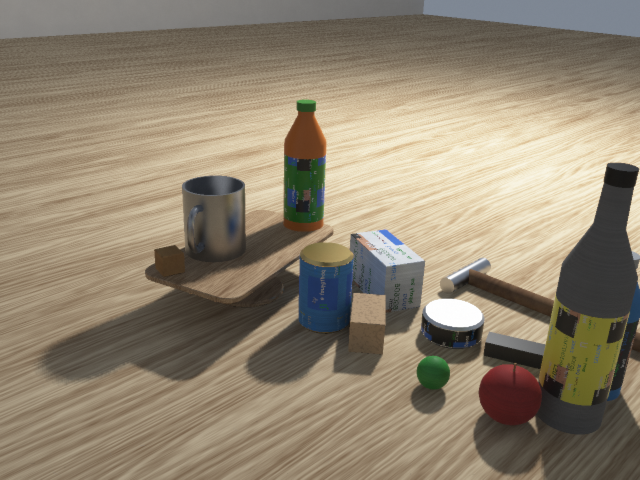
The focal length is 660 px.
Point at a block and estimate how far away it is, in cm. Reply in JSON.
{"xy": [169, 260], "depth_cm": 89.0}
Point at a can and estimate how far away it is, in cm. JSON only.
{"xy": [452, 323], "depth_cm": 88.4}
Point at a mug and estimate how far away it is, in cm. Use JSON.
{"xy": [214, 218], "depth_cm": 91.7}
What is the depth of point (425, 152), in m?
1.779
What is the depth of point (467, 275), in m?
1.050
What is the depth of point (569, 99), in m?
2.533
